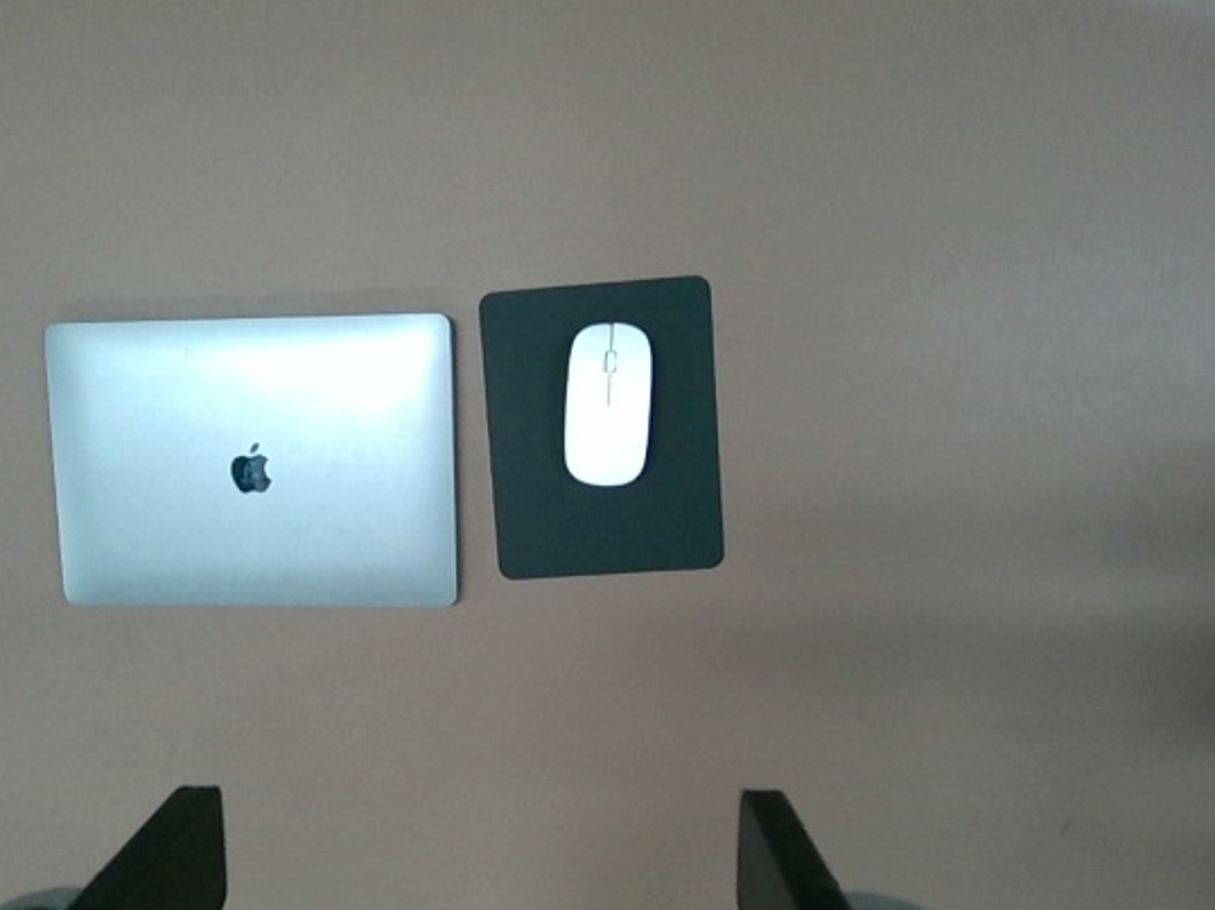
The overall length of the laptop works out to 304 mm.
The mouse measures 58 mm across.
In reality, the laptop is 210 mm wide.
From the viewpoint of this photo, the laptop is 644 mm away.
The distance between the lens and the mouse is 609 mm.
